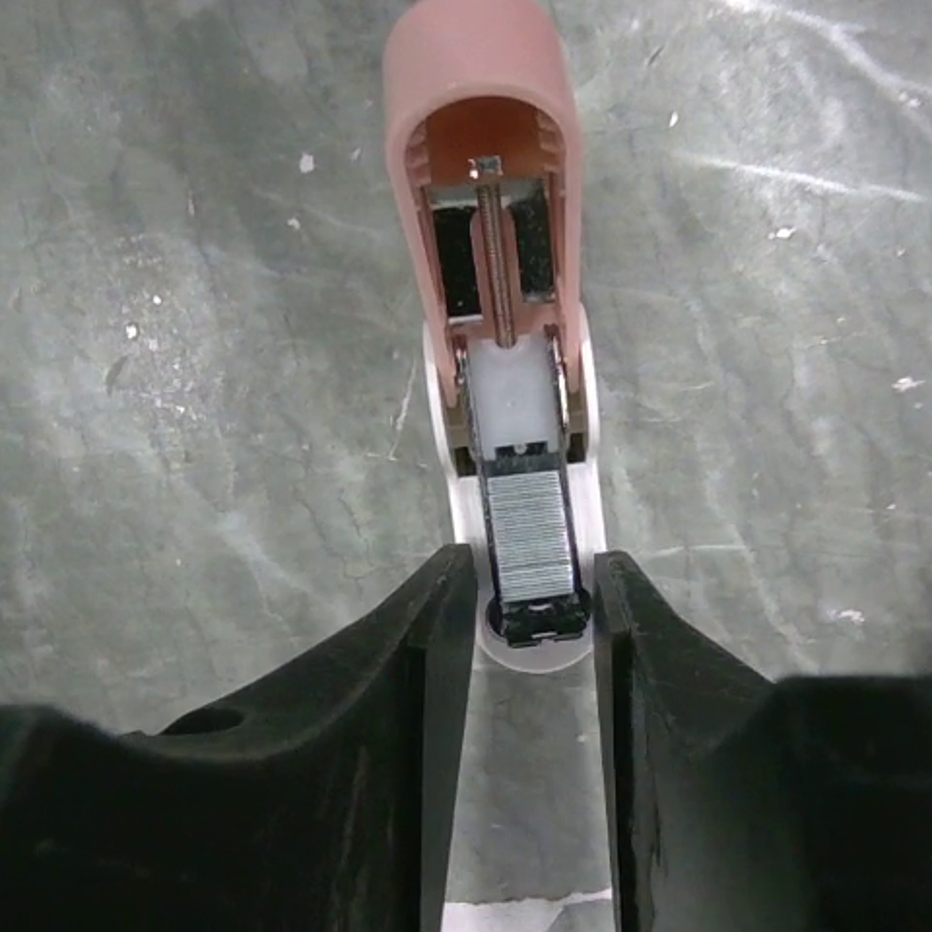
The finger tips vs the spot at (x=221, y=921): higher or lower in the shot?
Higher

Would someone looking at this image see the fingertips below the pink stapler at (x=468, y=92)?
Yes

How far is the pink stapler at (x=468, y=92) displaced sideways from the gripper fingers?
0.004 m left

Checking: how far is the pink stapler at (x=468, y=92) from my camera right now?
Approximately 0.087 m

